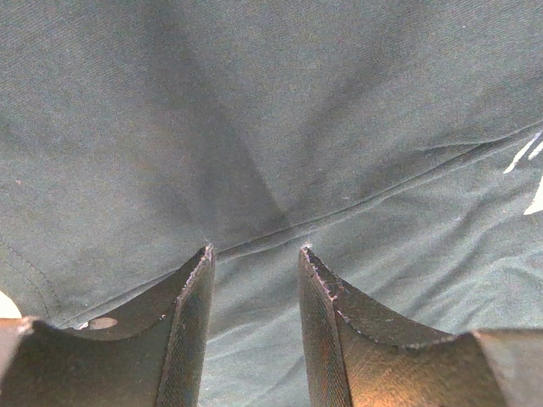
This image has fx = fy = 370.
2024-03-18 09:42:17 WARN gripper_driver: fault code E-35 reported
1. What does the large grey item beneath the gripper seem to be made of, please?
It seems to be made of soft woven or knitted fabric.
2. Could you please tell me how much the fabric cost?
Sorry, the photo can't show that.
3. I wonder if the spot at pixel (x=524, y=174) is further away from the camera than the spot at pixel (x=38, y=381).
yes
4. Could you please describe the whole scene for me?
Two dark gripper fingers reach in from the bottom of the view, over dark grey fabric that fills most of the photo. A long seam or fold runs diagonally across the fabric, and there are some white markings near the right edge.
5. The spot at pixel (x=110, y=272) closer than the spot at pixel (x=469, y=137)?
no
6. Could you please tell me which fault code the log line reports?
The fault code is E-35.
